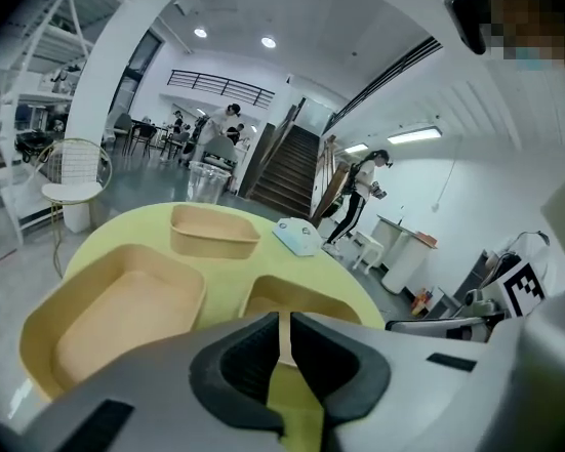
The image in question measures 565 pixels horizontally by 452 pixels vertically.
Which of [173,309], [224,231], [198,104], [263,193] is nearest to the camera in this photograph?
[173,309]

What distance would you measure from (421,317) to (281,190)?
3057 mm

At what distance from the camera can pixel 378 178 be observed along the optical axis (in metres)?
3.22

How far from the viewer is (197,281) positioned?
0.16 meters

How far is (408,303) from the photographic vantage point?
57.96 inches

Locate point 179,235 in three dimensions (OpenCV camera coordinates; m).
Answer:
(-0.150, 0.012, 0.204)

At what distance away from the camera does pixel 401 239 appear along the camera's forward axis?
79.26 inches

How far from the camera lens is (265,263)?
0.30m

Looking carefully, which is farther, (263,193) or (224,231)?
(263,193)

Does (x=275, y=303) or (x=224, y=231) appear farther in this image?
(x=224, y=231)

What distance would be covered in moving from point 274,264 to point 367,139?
14.852 ft

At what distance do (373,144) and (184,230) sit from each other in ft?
14.81

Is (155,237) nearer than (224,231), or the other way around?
(155,237)

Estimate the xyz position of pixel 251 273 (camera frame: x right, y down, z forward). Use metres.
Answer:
(-0.055, 0.083, 0.262)

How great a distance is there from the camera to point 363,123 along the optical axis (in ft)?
9.47

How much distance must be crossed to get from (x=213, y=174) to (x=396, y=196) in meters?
3.23

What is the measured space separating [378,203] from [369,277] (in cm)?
189.6

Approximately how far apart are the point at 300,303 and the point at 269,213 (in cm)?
225.3

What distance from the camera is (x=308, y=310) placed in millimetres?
216

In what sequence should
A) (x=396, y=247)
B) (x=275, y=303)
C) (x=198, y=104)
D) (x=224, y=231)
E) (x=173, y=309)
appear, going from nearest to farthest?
(x=173, y=309) < (x=275, y=303) < (x=224, y=231) < (x=396, y=247) < (x=198, y=104)

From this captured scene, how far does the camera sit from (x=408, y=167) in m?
2.43

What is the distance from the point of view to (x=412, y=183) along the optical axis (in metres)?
2.23

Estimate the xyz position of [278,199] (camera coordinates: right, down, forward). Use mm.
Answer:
(-79, -512, 2950)
